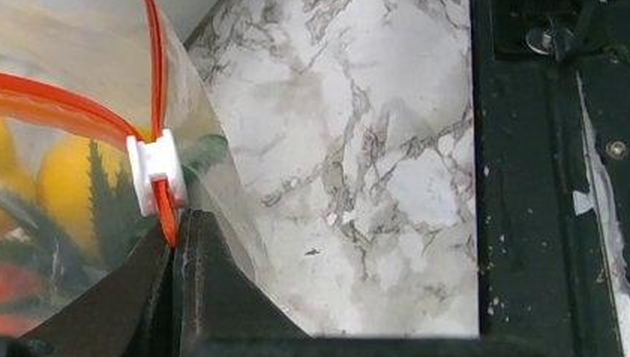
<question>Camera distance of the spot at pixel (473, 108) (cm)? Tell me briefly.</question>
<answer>The spot at pixel (473, 108) sits about 45.3 centimeters away.</answer>
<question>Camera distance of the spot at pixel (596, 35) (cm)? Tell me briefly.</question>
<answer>The spot at pixel (596, 35) sits about 46.8 centimeters away.</answer>
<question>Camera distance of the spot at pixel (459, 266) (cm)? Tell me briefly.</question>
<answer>The spot at pixel (459, 266) sits about 38.1 centimeters away.</answer>
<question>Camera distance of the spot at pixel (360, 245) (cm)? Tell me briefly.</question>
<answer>The spot at pixel (360, 245) sits about 39.4 centimeters away.</answer>
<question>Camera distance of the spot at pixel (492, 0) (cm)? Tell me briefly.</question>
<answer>The spot at pixel (492, 0) sits about 49.7 centimeters away.</answer>
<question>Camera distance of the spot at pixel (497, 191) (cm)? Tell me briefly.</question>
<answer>The spot at pixel (497, 191) sits about 40.7 centimeters away.</answer>
